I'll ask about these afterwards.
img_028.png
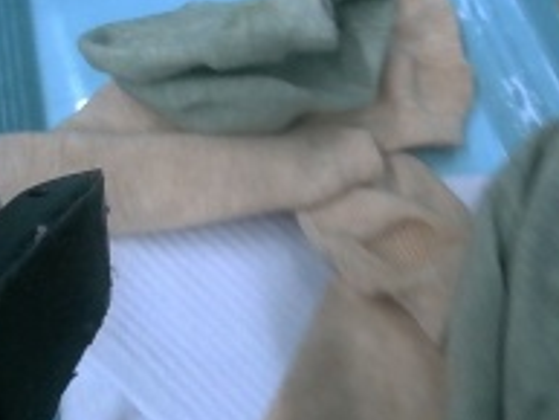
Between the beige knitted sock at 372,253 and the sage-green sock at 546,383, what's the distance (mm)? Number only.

49

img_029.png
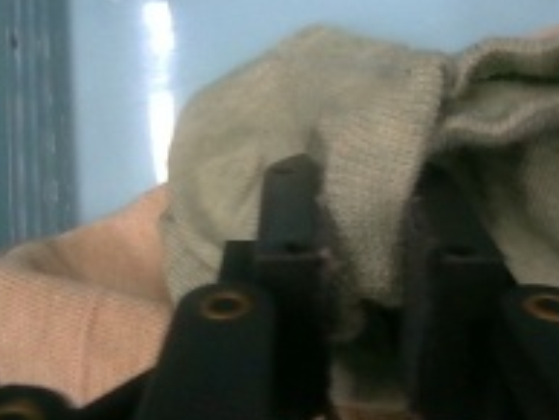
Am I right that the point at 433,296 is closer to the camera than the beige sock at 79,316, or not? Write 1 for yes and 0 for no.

1

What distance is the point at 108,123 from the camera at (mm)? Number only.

160

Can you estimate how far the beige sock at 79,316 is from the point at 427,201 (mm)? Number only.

62

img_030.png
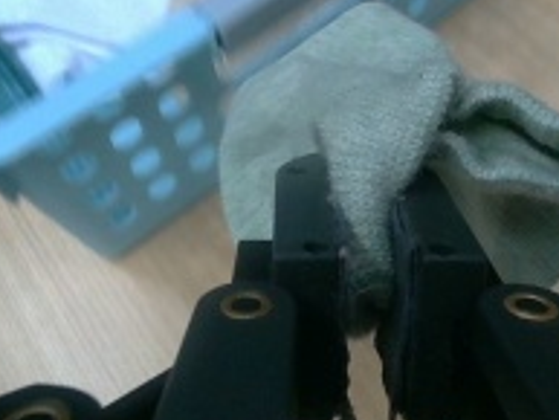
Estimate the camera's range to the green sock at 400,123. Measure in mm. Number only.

96

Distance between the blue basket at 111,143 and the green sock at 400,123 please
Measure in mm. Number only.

89

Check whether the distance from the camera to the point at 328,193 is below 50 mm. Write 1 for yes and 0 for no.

0

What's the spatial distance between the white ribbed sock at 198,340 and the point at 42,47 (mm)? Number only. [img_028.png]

130

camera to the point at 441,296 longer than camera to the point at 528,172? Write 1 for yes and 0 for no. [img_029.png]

0

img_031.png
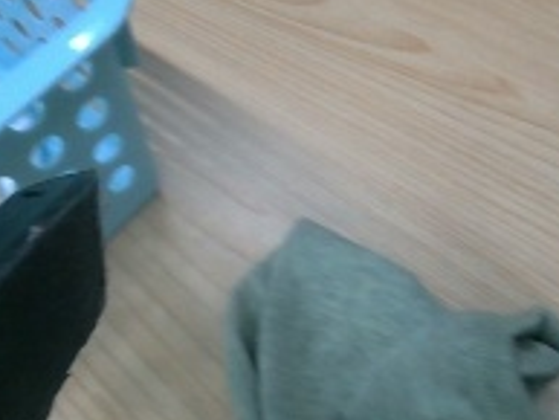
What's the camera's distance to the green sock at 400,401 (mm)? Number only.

156

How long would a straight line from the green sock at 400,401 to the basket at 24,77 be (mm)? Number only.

114

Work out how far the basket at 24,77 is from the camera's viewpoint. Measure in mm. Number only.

130

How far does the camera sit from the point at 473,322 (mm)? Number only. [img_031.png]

157

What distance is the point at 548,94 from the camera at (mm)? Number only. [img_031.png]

225

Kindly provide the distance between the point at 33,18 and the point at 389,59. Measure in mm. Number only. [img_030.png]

172

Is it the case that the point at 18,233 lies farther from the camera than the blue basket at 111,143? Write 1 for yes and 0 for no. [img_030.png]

1

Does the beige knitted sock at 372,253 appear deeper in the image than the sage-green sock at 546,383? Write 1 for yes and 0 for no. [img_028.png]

1

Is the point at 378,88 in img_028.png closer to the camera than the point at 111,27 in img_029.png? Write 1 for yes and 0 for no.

0

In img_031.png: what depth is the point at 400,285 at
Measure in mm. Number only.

168

